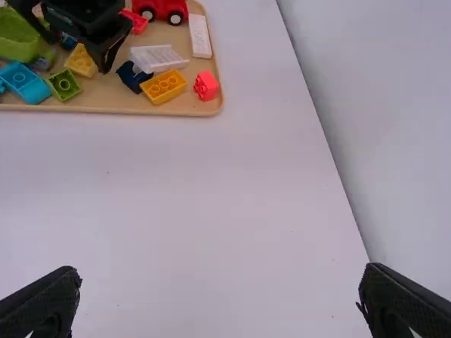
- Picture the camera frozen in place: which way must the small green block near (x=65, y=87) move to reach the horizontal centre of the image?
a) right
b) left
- a
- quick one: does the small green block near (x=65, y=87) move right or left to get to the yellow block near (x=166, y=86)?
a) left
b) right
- b
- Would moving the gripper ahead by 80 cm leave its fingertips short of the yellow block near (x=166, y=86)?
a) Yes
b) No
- b
